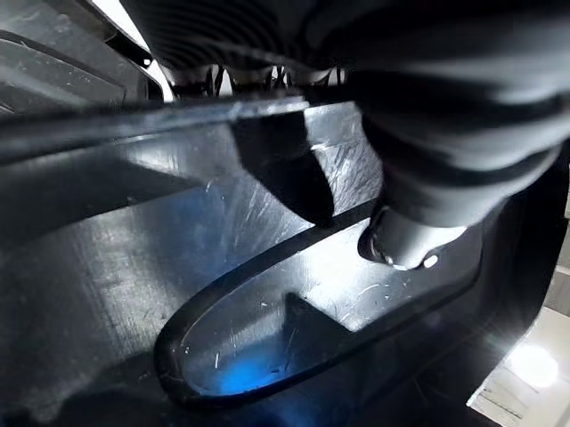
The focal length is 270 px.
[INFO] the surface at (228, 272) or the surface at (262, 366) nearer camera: surface at (228, 272)
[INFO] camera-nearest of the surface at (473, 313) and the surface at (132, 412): surface at (132, 412)
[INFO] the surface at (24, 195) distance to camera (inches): 2.6
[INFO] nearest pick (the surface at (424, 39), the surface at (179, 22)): surface at (424, 39)
